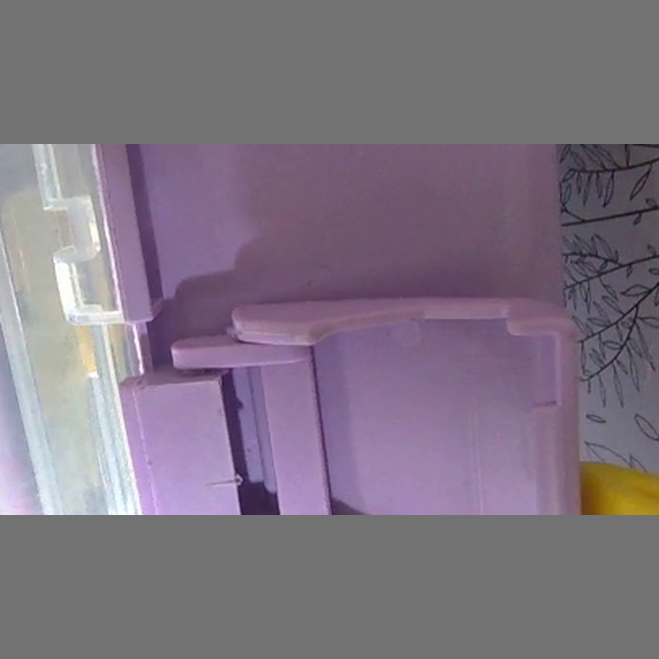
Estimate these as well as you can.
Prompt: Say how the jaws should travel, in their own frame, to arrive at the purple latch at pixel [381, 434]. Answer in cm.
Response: 1.6 cm right, 1.4 cm up and 0.3 cm back to get there.

